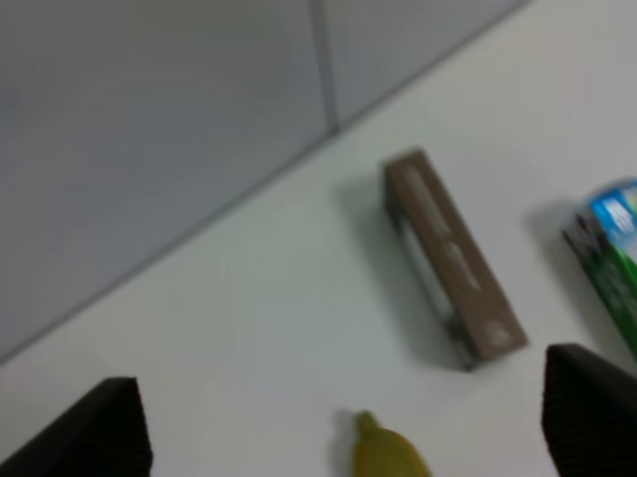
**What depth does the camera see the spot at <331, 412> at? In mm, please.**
435 millimetres

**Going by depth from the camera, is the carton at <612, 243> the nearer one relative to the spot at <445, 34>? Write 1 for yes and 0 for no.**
1

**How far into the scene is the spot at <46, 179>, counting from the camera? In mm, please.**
339 millimetres

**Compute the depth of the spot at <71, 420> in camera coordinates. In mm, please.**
97 millimetres

